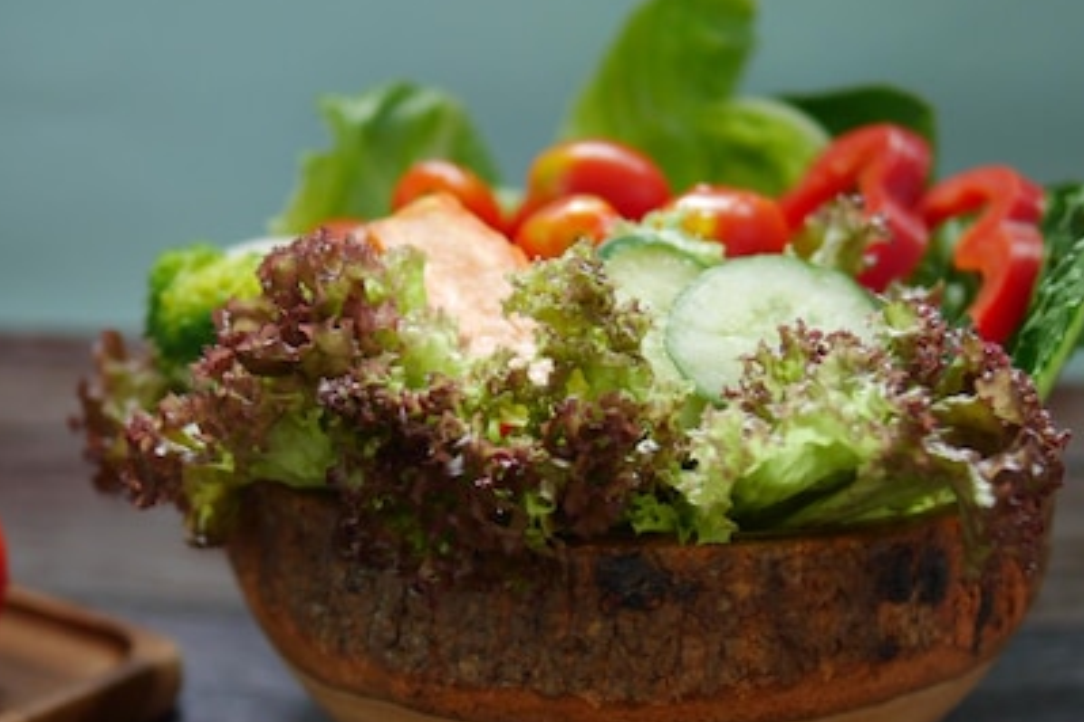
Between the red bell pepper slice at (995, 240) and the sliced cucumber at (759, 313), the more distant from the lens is the red bell pepper slice.
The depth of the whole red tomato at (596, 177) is 78 cm.
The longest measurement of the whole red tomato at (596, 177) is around 3 cm.
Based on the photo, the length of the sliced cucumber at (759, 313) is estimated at 4 cm.
